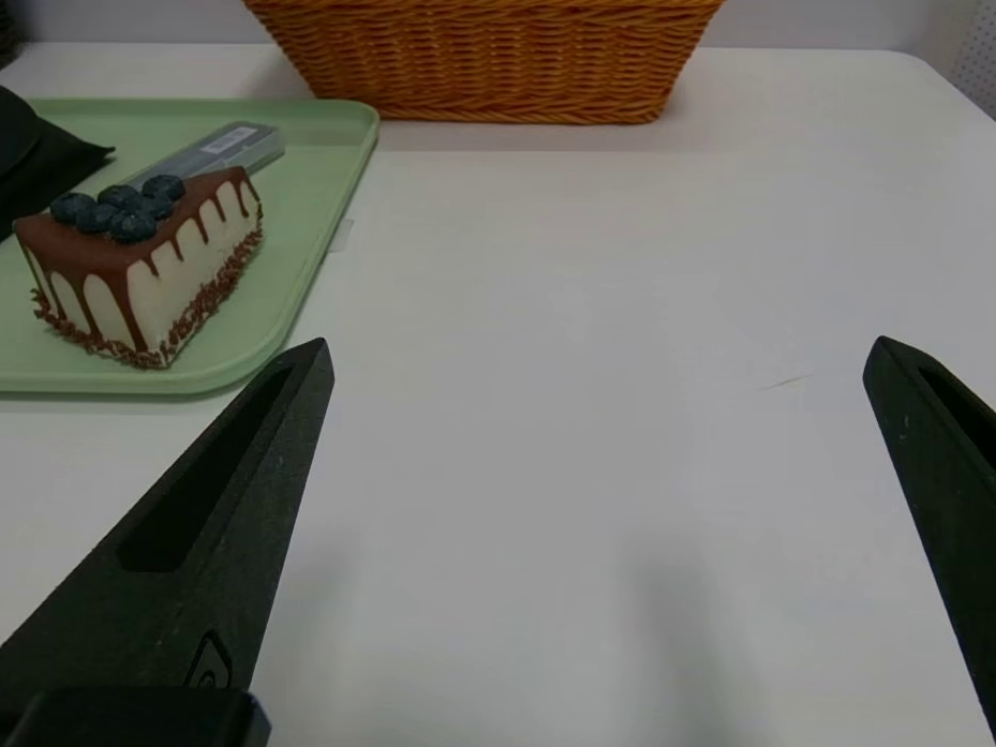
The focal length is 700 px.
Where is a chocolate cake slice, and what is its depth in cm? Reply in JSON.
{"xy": [137, 255], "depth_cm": 24.2}
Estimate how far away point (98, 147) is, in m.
0.390
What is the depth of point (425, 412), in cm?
25.5
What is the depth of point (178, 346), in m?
0.273
